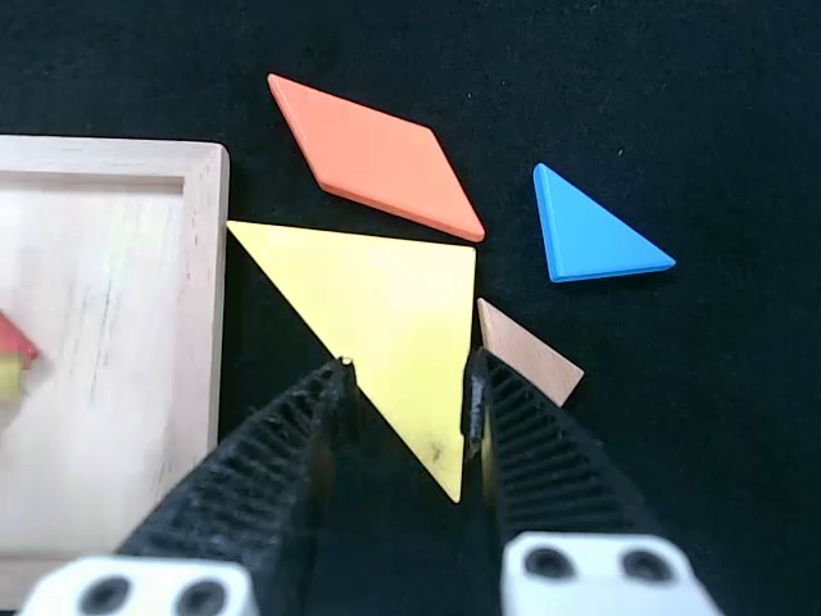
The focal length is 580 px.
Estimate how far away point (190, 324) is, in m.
0.15
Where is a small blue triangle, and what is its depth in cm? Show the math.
Position in the image: (589, 236)
Opposite edges: (556, 281), (608, 211)
Size in pixels = sqrt((608 - 556)**2 + (281 - 211)**2) = 87 px
True size ~ 2.5 cm
Distance = focal length * true size / size in pixels = 580 * 2.5 / 87 = 16.7 cm
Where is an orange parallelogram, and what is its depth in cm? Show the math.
Position in the image: (375, 157)
Opposite edges: (359, 203), (391, 114)
Size in pixels = sqrt((391 - 359)**2 + (203 - 114)**2) = 95 px
True size ~ 2.8 cm
Distance = focal length * true size / size in pixels = 580 * 2.8 / 95 = 17.1 cm
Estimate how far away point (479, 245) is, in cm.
17.1
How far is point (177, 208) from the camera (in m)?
0.16
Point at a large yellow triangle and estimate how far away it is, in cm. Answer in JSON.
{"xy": [386, 315], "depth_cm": 15.9}
